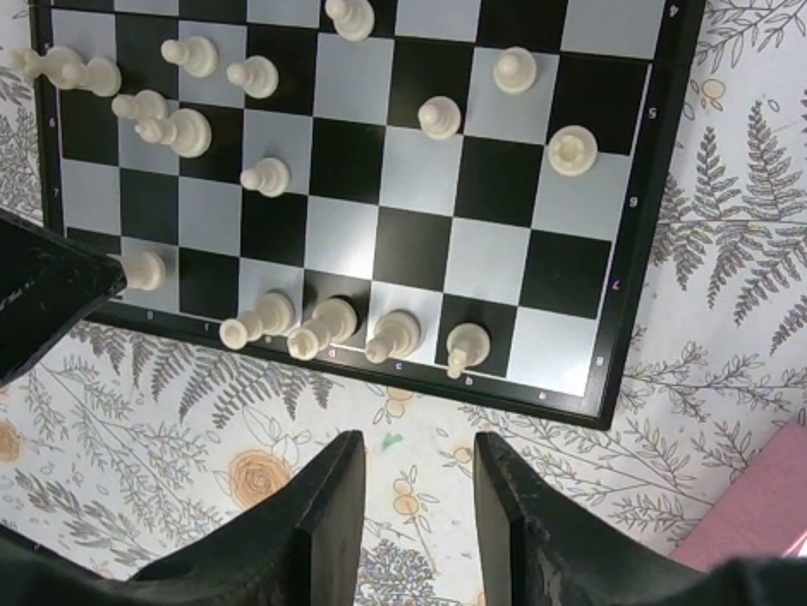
If the photo were read like a map with north at the top, which of the white pawn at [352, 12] or the cream-white rook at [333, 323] would be further south?
=> The cream-white rook.
Suppose the gripper picks items starting from the bottom of the frame and working up. Which of the white pawn or the cream-white rook does it pick second?
=> The white pawn.
